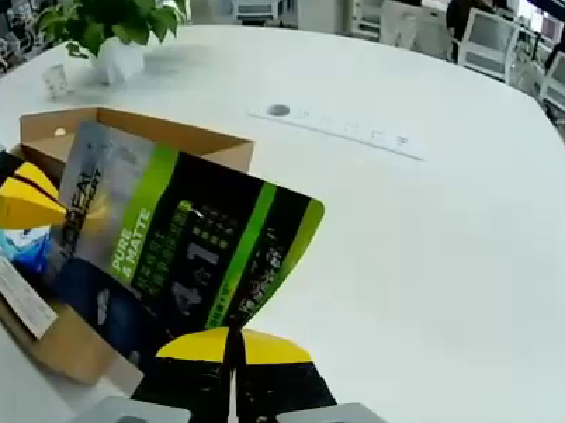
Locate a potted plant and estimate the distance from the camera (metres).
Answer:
[106,18], 0.450 metres

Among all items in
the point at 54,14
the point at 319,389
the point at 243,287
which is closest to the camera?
the point at 319,389

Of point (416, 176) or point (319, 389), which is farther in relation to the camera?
point (416, 176)

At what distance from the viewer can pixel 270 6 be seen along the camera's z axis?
8.519 ft

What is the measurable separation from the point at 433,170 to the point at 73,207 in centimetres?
42.6

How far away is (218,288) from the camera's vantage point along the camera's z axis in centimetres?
12.1

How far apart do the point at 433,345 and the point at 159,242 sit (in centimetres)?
24.7

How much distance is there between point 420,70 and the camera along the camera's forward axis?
670mm

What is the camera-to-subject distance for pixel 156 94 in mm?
545

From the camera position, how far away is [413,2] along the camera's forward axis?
6.336 ft

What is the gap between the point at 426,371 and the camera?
0.695ft

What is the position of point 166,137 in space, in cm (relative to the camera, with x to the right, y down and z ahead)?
(-15.8, -10.2, 37.7)

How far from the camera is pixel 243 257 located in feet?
0.390

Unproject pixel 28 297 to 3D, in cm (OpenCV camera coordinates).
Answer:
(-20.2, 7.7, 17.0)

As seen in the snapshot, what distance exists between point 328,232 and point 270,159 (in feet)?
0.457

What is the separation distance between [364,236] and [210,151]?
0.213m

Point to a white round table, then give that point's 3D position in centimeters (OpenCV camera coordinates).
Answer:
(444, 252), at (18.4, 4.8, 29.7)

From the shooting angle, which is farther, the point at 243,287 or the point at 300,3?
the point at 300,3

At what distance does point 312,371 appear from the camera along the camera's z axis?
0.256 ft
